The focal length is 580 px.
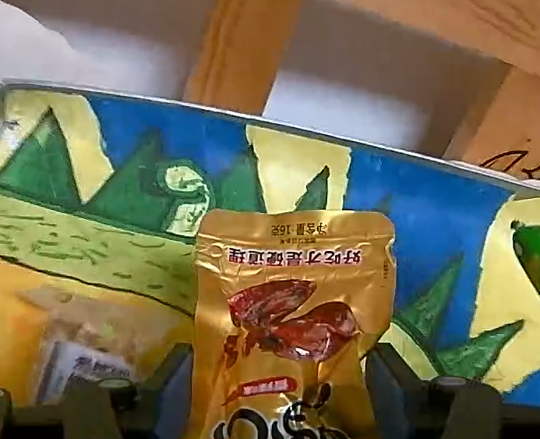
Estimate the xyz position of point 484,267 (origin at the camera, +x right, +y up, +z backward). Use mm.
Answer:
(112, -25, -288)

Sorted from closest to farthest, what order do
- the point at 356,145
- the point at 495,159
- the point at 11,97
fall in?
the point at 11,97
the point at 356,145
the point at 495,159

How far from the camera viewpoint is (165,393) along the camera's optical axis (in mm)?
109

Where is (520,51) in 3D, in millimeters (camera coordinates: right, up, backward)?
(153, 103, -320)

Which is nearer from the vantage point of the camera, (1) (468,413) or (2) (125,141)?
(1) (468,413)

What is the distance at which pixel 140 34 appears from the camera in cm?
29.5

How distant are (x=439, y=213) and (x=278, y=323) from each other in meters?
0.170

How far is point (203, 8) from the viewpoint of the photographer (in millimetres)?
291

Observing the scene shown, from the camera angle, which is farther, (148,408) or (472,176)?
(472,176)

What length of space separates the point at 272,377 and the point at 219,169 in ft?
0.465

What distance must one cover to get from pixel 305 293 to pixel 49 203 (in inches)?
5.51

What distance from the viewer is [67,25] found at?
28.2 centimetres

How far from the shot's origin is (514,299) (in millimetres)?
282

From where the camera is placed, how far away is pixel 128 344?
195mm

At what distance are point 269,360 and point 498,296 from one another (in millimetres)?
181

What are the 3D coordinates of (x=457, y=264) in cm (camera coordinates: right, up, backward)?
(9.5, -2.3, -28.3)

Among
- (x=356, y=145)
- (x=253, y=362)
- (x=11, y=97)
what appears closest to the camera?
(x=253, y=362)

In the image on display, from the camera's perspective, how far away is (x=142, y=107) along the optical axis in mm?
256

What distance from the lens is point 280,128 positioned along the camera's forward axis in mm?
269

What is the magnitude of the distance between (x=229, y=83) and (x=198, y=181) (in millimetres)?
73

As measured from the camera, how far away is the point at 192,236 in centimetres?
25.0

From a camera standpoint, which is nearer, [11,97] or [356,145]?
[11,97]

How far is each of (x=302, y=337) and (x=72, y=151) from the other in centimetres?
15.5
